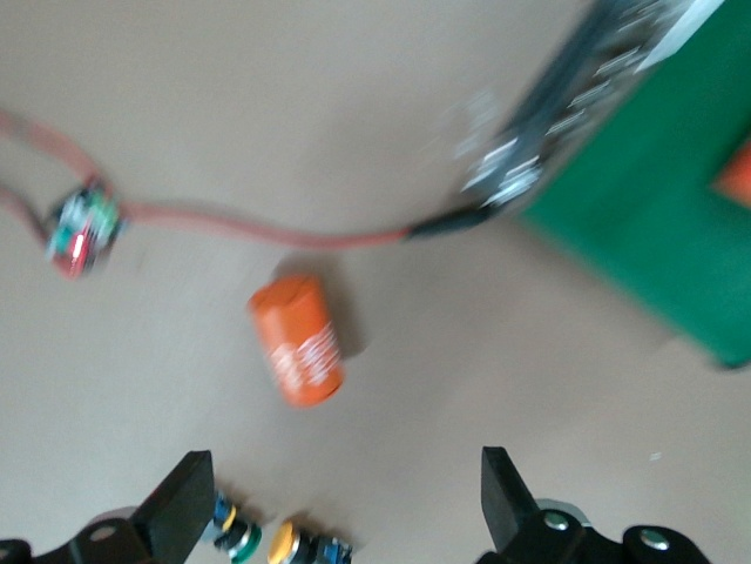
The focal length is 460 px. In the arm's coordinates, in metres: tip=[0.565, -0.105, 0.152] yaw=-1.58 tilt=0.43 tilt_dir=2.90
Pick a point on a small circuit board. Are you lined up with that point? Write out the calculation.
Small circuit board: pixel (79, 230)
Going straight down, the gripper lands at: (388, 263)
Offset right in the image ≈ -0.205 m
Offset up in the image ≈ 0.024 m
Image right, in the arm's axes = (cos(yaw), sin(yaw)) = (cos(-1.58), sin(-1.58)) = (-0.009, -1.000)
Image up, in the arm's axes = (-sin(yaw), cos(yaw)) = (1.000, -0.009)
Move = offset right × image right + offset up × image up = -0.205 × (-0.009, -1.000) + 0.024 × (1.000, -0.009) = (0.026, 0.205) m
Goal = tip + move = (0.565, -0.105) + (0.026, 0.205) = (0.591, 0.100) m
Distance to move = √(0.026² + 0.205²) = 0.207 m
Lined up (within 0.02 m)? 0.207 ≥ 0.02, so no
